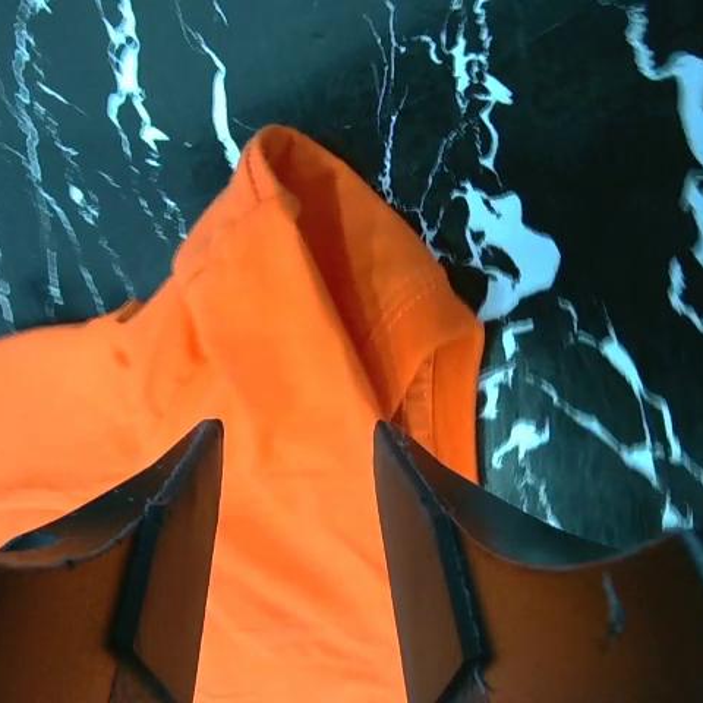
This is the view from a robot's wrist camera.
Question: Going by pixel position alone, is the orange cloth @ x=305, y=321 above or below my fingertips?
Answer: above

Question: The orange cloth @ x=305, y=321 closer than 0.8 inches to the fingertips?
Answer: no

